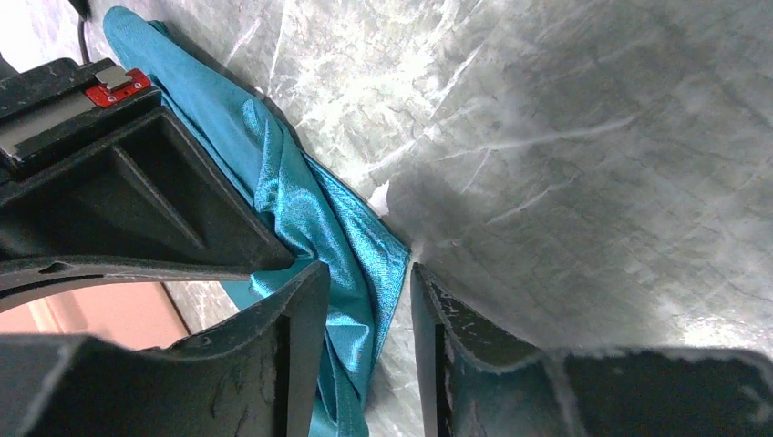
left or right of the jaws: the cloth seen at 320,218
Left.
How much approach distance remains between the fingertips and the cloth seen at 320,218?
2.7 cm.
